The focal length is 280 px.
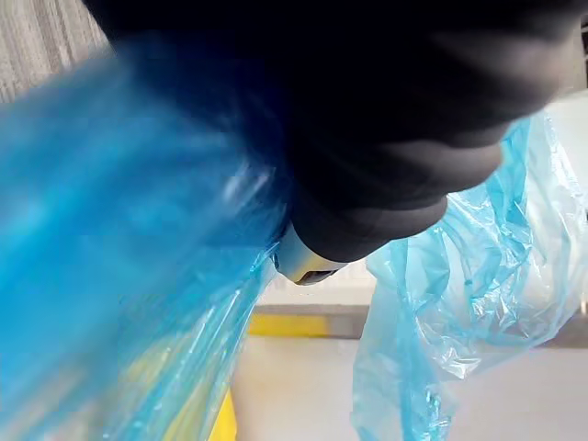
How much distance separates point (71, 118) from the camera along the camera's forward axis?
0.08 m

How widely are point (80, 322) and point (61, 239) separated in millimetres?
32

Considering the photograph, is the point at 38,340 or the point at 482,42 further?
the point at 38,340

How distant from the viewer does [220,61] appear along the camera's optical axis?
0.07 m

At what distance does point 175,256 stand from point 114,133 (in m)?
0.04

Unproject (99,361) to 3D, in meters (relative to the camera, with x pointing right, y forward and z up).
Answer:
(-0.078, 0.108, -0.052)

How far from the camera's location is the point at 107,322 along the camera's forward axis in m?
0.10

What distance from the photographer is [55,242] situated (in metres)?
0.09

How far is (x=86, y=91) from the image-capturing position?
0.08m

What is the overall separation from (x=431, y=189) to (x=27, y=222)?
0.11 m

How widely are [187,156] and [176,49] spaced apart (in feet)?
0.09

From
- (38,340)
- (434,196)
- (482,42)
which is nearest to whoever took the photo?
(482,42)

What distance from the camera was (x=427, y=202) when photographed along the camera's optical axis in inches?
2.69

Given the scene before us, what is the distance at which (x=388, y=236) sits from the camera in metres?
0.08

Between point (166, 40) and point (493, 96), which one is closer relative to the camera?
point (493, 96)

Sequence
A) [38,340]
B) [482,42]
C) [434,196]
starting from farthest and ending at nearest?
[38,340], [434,196], [482,42]

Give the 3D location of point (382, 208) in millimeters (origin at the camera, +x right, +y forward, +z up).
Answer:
(21, 70, 5)

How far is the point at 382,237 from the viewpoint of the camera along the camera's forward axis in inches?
3.13

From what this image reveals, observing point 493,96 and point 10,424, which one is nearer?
point 493,96

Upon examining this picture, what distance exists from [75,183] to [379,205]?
0.09 metres

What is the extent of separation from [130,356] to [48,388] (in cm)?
2.7

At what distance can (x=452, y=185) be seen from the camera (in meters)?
0.06

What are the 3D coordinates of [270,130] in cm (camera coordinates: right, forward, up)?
(-0.8, 7.7, 2.8)
